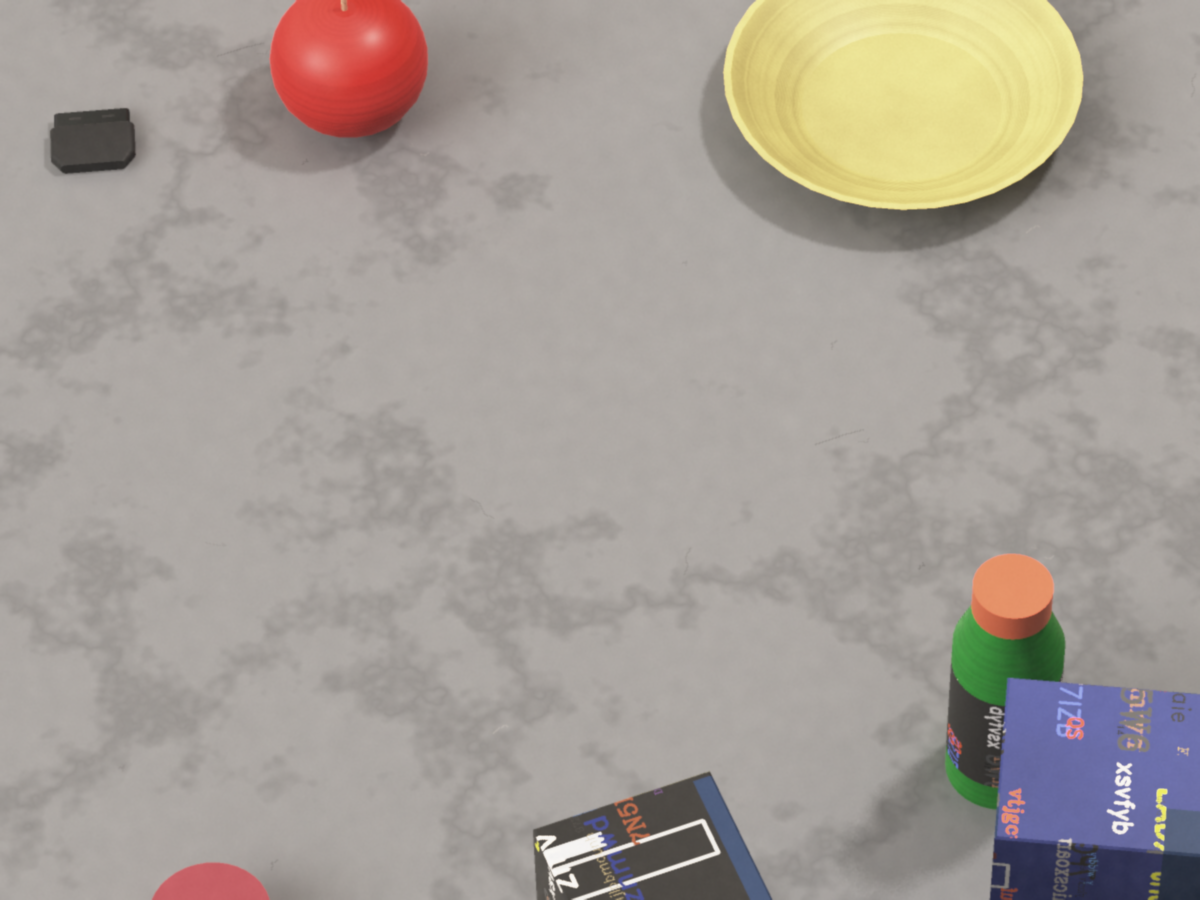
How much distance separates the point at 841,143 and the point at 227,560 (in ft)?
1.101

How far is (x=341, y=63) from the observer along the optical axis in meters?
2.069

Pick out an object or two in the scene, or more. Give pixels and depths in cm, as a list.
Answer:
- plug (92, 140): 210.8 cm

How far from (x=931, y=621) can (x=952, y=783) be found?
0.262ft

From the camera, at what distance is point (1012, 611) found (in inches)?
71.05

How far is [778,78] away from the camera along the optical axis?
2119mm

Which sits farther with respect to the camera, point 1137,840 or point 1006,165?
point 1006,165

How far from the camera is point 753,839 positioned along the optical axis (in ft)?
6.178

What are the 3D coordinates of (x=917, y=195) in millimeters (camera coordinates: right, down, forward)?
(135, -108, 2068)

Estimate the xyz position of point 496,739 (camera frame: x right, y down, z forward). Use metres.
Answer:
(-0.041, 0.114, 1.915)

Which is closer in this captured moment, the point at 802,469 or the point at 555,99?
the point at 802,469

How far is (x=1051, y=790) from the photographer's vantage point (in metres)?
1.646

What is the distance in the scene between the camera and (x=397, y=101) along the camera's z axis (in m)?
2.084

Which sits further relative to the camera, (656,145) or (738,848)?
(656,145)

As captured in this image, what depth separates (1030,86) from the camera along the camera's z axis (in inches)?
83.13

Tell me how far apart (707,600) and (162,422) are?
24.4cm

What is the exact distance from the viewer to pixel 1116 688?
65.80 inches

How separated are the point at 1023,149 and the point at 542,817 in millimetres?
389
